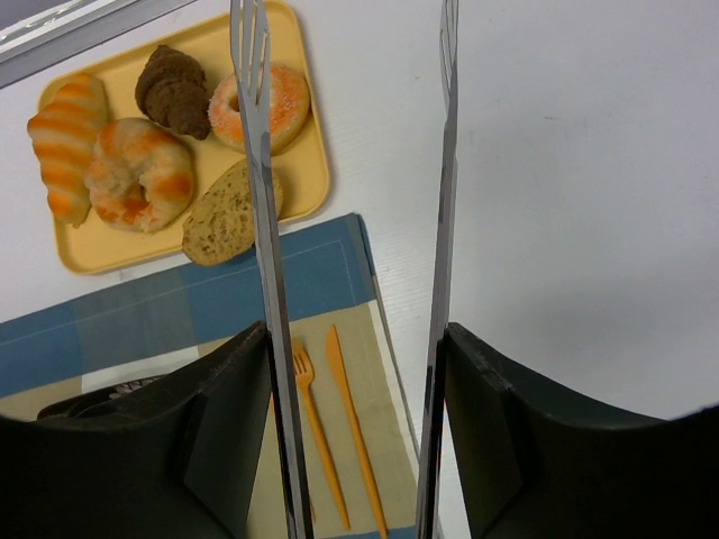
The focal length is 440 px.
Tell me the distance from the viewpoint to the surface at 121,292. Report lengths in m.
0.454 metres.
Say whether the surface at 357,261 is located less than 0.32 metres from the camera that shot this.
No.
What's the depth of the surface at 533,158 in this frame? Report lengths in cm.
37.3 centimetres.
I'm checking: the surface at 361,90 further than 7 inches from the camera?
Yes.
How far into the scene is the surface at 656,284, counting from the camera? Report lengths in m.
0.346 metres.
